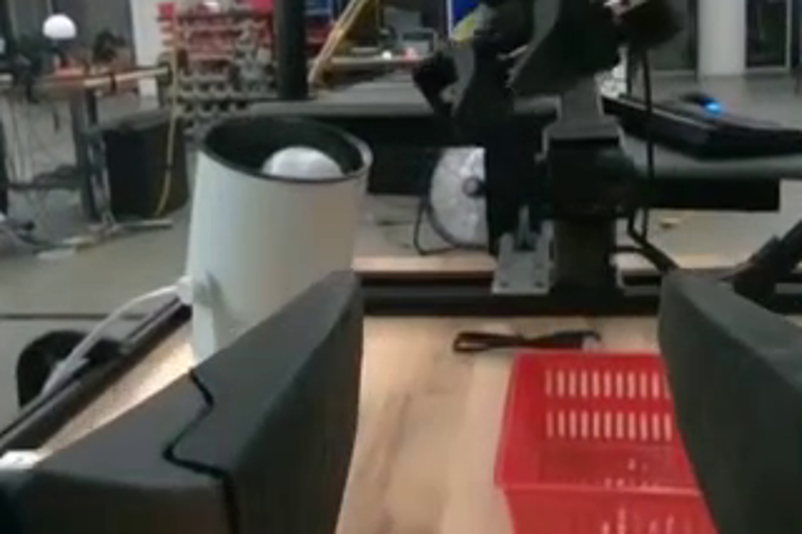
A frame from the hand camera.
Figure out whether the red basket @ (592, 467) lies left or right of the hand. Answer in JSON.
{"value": "right"}
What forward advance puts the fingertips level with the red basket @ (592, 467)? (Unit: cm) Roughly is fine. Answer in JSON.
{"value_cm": 28}
